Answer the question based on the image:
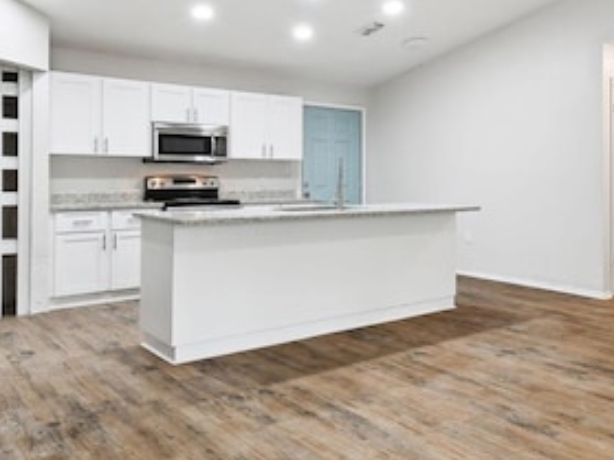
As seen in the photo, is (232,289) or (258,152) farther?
(258,152)

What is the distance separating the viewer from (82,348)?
15.9ft

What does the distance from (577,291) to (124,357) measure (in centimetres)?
395

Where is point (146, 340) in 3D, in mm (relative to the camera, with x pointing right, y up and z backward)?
(-1035, -729, -4774)

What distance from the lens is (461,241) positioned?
731 cm

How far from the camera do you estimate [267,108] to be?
743 cm

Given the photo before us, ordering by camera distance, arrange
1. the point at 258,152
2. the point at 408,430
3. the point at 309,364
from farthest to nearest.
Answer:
the point at 258,152 → the point at 309,364 → the point at 408,430

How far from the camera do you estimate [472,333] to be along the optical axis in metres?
4.68

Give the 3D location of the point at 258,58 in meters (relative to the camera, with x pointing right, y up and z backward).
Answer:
(-0.50, 1.93, -7.31)

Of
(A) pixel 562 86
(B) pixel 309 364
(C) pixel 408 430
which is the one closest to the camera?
(C) pixel 408 430

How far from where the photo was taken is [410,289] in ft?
17.3

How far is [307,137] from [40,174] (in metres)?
3.27

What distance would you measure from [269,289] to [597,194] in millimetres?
3165

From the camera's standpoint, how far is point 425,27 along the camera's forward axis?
21.1ft

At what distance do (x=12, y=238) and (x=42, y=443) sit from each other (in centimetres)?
337

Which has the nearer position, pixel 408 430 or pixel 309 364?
pixel 408 430

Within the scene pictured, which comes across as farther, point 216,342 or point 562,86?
point 562,86

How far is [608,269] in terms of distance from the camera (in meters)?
5.64

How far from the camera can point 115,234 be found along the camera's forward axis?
6356 millimetres

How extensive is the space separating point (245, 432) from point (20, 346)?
2503mm

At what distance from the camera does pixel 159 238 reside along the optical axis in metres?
4.47

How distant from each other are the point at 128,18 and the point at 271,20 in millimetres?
1229

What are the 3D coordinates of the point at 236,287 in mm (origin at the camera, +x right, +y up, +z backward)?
(-422, -363, -4460)
